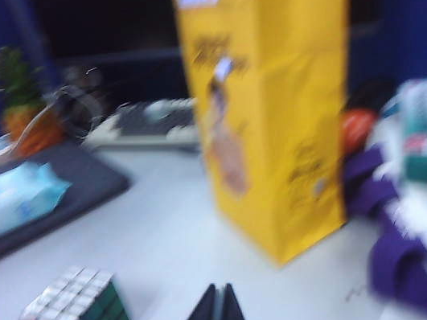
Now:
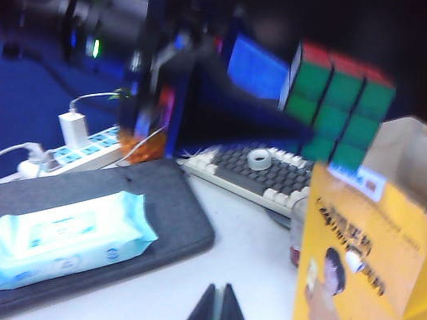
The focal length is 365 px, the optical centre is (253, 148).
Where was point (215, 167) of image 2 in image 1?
[117, 131]
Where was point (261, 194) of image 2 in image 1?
[165, 136]
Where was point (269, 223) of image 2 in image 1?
[179, 157]
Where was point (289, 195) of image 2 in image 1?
[192, 125]
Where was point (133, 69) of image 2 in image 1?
moved
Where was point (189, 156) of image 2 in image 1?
[88, 133]
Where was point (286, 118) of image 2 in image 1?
moved
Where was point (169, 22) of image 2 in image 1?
moved
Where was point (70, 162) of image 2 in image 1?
out of view
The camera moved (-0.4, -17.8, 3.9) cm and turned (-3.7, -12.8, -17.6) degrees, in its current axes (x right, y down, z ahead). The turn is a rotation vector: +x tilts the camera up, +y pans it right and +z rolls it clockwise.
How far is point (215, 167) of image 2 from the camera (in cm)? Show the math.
In image 1: (117, 131)
Lens distortion: small
Corrected for the turn = (117, 131) rotated by (3.7, 12.8, 17.6) degrees = (216, 83)
Parallax in y = 83 − 167 = -84 px
Pixels from centre = 83 − 148 = -65 px
Depth = (focal length × move down − pixels from centre × move ahead) / parallax = (365 × (-17.8) − (-65) × 3.9) / (-84) = (-6497 − (-253.5)) / (-84) = -6243.5 / (-84) = 74.3 cm
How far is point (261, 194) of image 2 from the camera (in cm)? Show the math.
In image 1: (165, 136)
Lens distortion: small
Corrected for the turn = (165, 136) rotated by (3.7, 12.8, 17.6) degrees = (258, 100)
Parallax in y = 100 − 194 = -94 px
Pixels from centre = 100 − 148 = -48 px
Depth = (focal length × move down − pixels from centre × move ahead) / parallax = (365 × (-17.8) − (-48) × 3.9) / (-94) = (-6497 − (-187.2)) / (-94) = -6309.8 / (-94) = 67.1 cm
